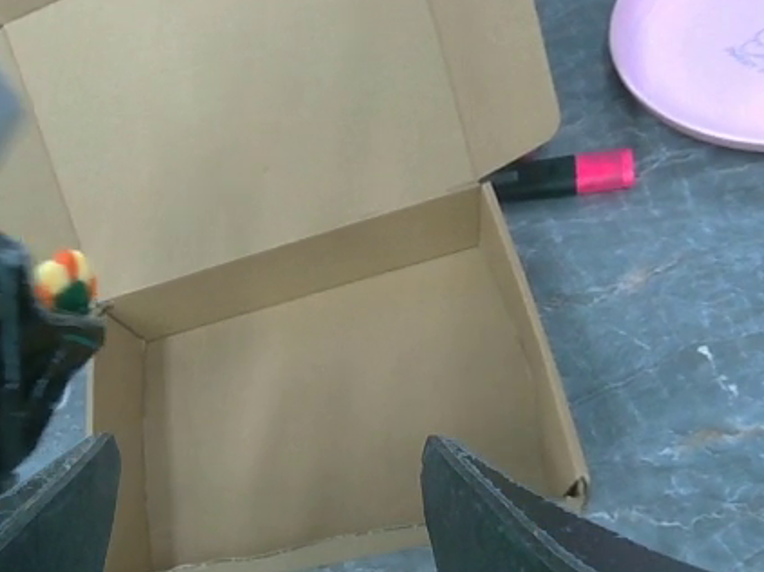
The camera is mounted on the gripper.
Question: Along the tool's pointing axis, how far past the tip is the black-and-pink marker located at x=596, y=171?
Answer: ~11.1 inches

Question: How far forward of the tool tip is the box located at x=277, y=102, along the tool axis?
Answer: ~11.8 inches

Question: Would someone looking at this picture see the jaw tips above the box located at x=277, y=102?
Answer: No

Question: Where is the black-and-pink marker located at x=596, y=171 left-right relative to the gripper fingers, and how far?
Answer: Right by 7.8 inches

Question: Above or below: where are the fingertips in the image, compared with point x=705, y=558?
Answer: Above

